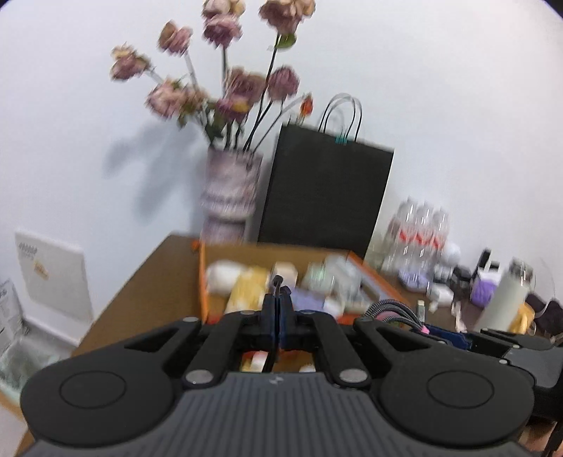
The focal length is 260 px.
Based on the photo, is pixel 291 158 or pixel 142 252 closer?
pixel 291 158

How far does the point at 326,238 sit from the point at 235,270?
245mm

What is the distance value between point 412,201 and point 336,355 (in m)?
0.694

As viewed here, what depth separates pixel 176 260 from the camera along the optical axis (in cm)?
53.5

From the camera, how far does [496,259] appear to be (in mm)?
768

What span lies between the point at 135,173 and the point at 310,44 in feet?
1.898

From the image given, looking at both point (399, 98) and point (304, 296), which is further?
point (399, 98)

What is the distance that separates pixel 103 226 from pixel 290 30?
73.1 cm

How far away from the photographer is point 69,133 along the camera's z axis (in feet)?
1.886

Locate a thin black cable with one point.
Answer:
(277, 283)

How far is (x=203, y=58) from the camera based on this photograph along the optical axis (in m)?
0.537

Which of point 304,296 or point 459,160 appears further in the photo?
point 459,160

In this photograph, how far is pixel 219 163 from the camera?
51.9 cm

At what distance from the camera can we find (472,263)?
2.529 ft

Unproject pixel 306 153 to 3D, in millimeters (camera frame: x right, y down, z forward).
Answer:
(61, -176, 542)

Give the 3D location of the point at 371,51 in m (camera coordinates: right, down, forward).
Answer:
(0.248, -0.488, 0.537)

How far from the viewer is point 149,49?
516 millimetres

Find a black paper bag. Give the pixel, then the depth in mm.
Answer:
(327, 197), 571 mm

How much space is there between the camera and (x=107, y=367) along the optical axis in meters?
0.054
